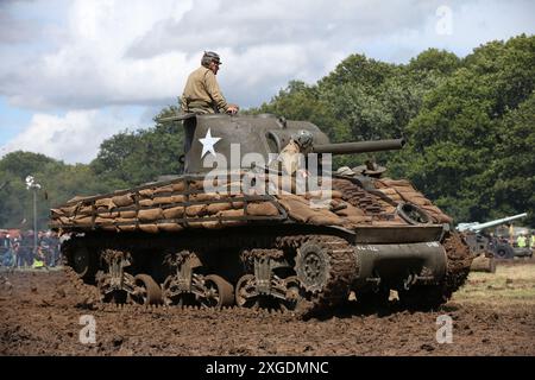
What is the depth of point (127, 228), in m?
18.984
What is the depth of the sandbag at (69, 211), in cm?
2060.9
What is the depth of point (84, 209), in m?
20.062
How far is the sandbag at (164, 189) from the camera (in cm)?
1817.2
